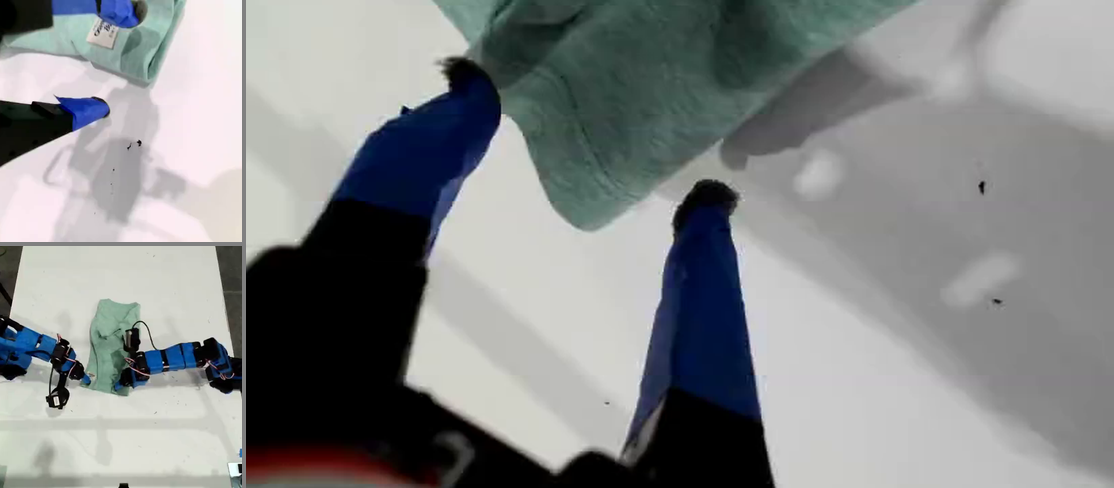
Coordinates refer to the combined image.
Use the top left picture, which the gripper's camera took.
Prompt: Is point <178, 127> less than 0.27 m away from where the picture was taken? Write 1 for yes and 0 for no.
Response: 1

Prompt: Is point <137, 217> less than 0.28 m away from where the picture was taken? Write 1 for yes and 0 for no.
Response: 1

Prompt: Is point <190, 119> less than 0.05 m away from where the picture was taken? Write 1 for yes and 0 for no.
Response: 0

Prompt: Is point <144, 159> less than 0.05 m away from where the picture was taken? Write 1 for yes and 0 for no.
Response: 0

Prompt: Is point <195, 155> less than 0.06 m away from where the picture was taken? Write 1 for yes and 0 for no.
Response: 0

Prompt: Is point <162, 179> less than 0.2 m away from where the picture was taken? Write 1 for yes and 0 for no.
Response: 1

